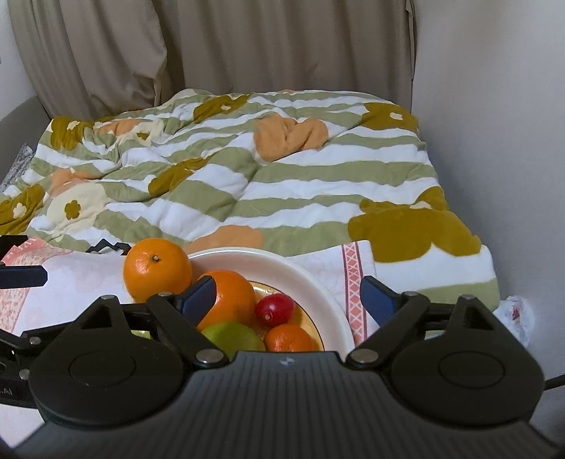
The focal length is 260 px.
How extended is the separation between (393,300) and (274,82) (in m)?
1.27

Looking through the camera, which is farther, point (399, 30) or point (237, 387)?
point (399, 30)

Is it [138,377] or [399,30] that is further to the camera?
[399,30]

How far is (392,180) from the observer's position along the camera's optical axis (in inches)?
23.07

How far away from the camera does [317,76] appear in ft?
3.70

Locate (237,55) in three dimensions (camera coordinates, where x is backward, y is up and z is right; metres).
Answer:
(-1.068, 0.765, -0.230)

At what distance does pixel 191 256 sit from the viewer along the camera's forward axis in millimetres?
231

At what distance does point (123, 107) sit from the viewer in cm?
112.8

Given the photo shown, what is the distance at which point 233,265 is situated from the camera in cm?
23.4

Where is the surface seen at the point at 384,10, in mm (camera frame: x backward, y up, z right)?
(-813, 895, 426)

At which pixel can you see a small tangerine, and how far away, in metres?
(289, 337), 0.172 metres

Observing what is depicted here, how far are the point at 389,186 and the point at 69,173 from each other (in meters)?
1.08

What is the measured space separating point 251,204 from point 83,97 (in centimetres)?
134.8

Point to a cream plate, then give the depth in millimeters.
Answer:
[300,286], 212 millimeters

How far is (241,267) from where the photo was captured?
23.4 centimetres

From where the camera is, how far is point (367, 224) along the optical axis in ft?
1.39

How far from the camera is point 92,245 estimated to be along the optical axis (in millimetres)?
539

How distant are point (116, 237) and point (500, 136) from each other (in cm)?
97.2

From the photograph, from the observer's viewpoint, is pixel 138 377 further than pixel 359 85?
No

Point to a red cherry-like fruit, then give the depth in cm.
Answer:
[274, 309], 19.1 cm
